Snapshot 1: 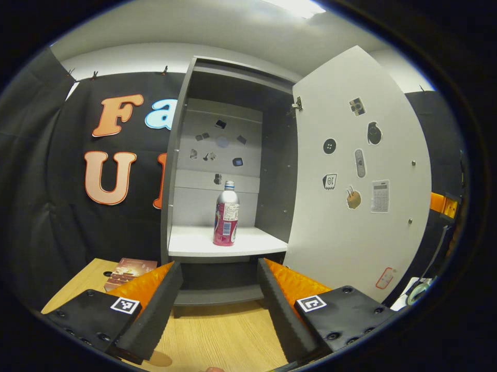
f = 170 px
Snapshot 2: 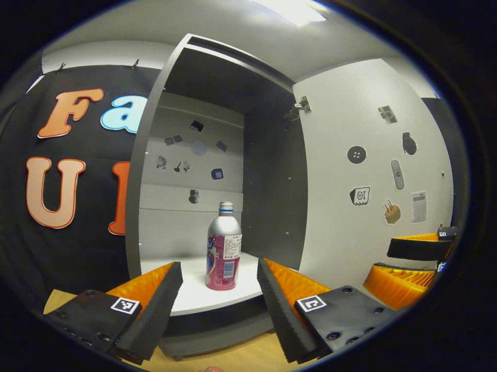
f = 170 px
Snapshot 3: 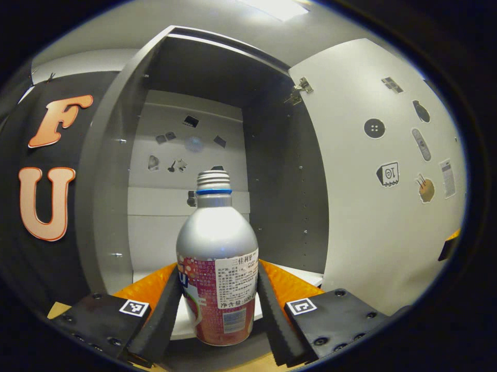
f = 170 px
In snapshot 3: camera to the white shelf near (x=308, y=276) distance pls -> 11.5 in.
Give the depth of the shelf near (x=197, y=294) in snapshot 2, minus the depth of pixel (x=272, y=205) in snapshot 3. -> -8.2 in.
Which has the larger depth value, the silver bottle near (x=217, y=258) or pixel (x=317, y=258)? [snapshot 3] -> Pixel (x=317, y=258).
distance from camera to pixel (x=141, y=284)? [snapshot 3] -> 3.2 in.
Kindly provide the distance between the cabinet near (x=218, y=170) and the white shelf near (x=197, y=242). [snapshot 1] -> 14.0 in.
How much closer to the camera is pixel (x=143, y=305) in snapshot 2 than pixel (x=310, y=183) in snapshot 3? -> 11.4 in.
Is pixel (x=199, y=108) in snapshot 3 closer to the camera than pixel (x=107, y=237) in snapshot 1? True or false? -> True.
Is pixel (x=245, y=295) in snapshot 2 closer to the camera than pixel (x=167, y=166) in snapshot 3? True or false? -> True.
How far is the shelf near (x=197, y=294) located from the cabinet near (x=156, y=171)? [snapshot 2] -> 15.2 in.
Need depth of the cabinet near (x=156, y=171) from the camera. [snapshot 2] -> 16.9 in.
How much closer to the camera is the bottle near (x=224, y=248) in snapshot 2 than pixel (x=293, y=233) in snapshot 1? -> 7.2 in.
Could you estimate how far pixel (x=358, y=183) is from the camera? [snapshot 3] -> 9.8 in.
